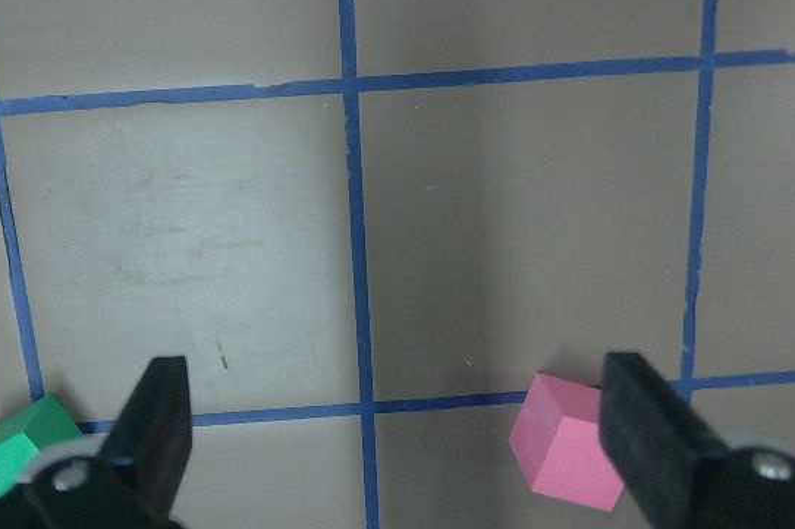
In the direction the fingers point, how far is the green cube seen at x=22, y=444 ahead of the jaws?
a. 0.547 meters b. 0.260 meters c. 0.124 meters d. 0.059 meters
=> b.
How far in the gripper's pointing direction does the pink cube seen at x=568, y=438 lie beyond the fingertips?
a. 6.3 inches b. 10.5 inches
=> b.
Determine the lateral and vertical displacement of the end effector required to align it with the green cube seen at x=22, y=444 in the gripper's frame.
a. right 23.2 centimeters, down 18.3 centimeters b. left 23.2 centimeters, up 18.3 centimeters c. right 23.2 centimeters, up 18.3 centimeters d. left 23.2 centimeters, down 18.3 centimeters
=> d.
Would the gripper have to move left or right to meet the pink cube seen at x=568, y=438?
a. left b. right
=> b.
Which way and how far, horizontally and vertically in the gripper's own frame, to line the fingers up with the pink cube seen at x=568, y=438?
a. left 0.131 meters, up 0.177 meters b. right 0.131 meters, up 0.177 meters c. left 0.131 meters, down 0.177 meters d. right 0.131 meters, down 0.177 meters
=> d.
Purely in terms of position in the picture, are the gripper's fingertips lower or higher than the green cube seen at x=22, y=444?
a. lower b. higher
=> b.
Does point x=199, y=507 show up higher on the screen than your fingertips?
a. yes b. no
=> b.
